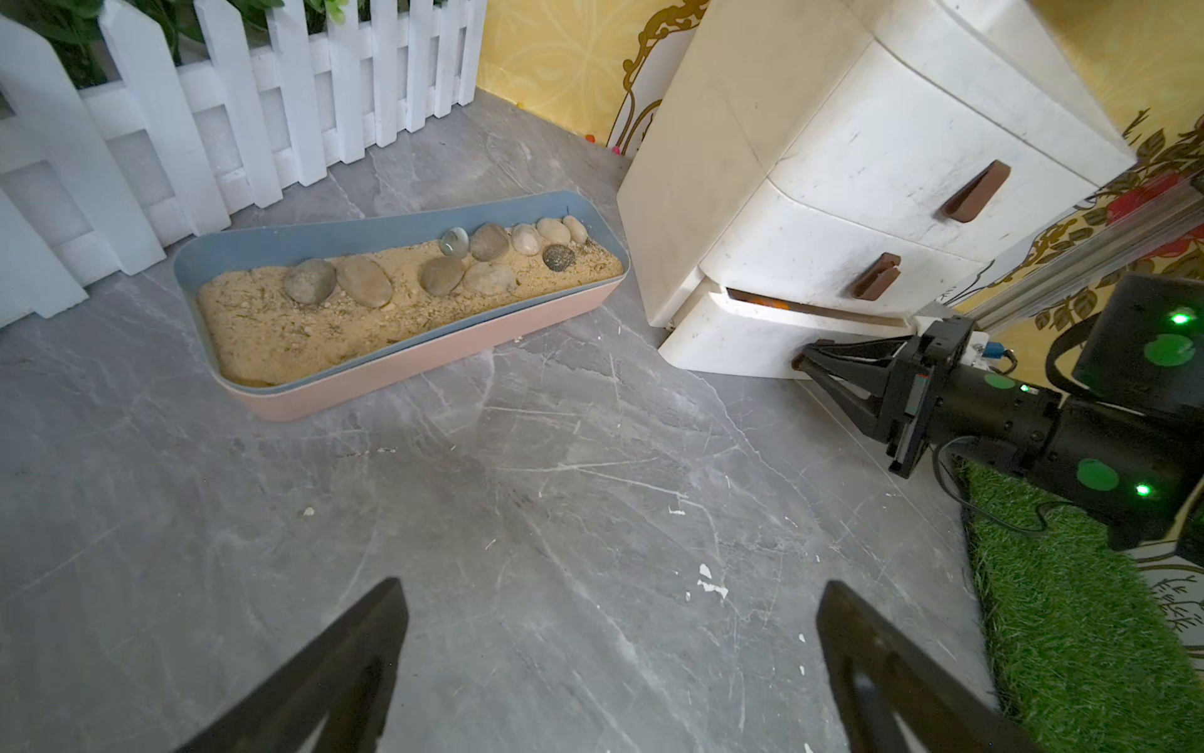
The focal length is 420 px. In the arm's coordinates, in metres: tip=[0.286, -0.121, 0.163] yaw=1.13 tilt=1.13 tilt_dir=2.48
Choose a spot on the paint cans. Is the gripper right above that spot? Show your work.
Paint cans: pixel (781, 305)
Spot straight below the gripper: (473, 645)
Gap right in the picture ~ 0.198 m
Gap up in the picture ~ 0.227 m
Picture right, in the arm's axes = (cos(yaw), sin(yaw)) = (cos(1.13), sin(1.13)) = (0.427, 0.904)
Picture up, in the arm's axes = (-sin(yaw), cos(yaw)) = (-0.904, 0.427)
Move = gap right * picture right + gap up * picture up = 0.198 * (0.427, 0.904) + 0.227 * (-0.904, 0.427) = (-0.121, 0.276) m
New position = tip + move = (0.286, -0.121) + (-0.121, 0.276) = (0.165, 0.155) m
Distance to move = sqrt((-0.121)**2 + 0.276**2) = 0.301 m
Lined up (within 0.02 m)? 0.301 >= 0.02, so no
